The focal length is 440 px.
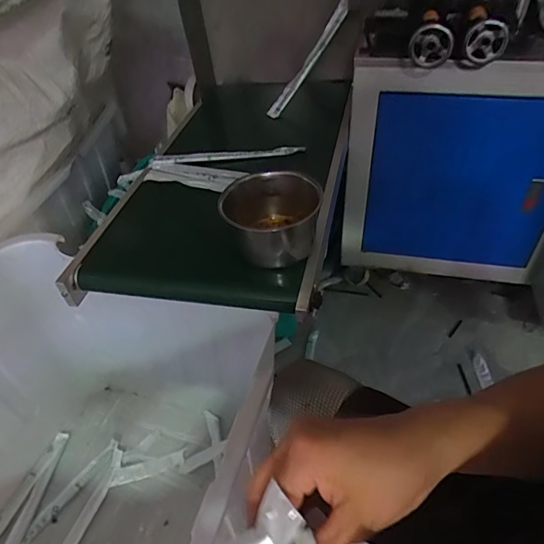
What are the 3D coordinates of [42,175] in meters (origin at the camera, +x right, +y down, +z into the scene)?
(-0.423, -0.178, 0.814)

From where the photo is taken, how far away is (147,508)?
821mm

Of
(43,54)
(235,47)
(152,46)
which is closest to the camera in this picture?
(43,54)

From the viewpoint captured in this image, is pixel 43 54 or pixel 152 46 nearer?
pixel 43 54

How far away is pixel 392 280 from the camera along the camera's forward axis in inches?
46.09

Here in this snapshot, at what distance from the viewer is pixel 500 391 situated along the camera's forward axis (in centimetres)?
29.6

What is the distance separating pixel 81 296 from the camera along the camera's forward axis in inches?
24.85

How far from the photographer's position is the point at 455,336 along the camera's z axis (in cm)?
104.4

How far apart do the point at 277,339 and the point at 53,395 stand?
1.580 feet

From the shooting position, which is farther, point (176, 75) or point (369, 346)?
point (176, 75)

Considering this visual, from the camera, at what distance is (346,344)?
41.64 inches

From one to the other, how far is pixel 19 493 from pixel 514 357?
1053 millimetres

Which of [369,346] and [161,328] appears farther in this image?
[369,346]

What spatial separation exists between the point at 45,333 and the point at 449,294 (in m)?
0.935

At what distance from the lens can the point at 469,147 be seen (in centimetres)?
88.9

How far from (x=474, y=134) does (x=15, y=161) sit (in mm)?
839

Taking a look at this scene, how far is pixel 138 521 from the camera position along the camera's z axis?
2.647 ft

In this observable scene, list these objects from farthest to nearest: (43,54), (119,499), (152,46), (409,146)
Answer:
(152,46) > (409,146) > (119,499) > (43,54)

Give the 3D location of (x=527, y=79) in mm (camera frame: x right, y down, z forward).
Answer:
(424, -319, 734)

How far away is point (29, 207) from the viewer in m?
0.817

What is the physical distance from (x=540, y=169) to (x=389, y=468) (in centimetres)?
90.4

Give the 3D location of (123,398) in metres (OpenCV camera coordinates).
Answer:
(-0.324, 0.276, 0.967)

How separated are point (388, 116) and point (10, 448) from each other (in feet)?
3.112
